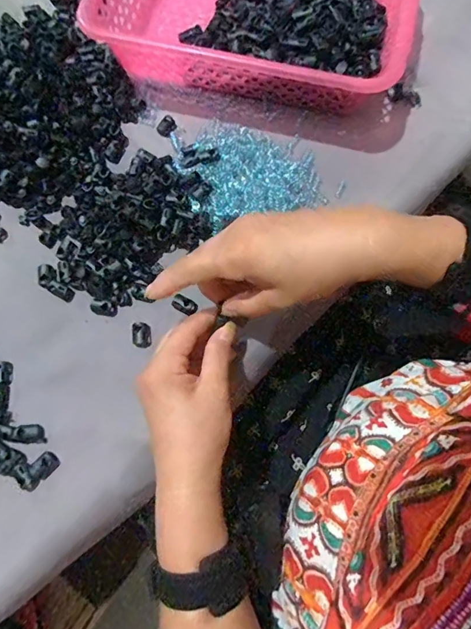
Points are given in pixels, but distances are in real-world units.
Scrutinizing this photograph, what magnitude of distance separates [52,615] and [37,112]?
0.558 m

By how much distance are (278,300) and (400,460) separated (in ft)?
0.462

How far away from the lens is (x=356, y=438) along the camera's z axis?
1.131 ft

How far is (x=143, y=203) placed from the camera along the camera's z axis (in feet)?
1.266

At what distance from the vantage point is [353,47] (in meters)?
0.371

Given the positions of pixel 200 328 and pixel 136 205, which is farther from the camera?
pixel 136 205

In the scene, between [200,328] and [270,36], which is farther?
[270,36]

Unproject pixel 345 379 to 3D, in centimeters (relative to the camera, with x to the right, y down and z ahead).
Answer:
(11.7, 6.7, 45.1)

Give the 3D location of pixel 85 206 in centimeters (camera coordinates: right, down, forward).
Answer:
(-14.4, -10.5, 40.2)

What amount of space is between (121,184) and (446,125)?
0.341 metres

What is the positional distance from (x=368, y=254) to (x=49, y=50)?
0.396 metres

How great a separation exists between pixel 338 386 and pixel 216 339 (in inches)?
6.98

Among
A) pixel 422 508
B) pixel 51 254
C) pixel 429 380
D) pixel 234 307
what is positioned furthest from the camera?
pixel 51 254

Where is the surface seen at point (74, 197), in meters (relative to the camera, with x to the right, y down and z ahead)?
(-0.158, -0.116, 0.410)

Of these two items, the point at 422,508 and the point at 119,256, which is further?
the point at 119,256

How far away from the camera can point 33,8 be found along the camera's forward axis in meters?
0.473

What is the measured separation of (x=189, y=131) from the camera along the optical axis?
43.3 cm

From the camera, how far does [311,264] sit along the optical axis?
10.87 inches

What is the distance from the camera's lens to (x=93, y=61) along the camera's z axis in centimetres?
43.9

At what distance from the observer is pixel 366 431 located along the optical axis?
0.341 m

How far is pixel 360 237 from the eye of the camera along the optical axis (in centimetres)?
26.8

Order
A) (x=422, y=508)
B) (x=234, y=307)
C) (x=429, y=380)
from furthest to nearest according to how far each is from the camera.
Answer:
(x=429, y=380) → (x=234, y=307) → (x=422, y=508)

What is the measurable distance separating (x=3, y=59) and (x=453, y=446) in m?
0.494
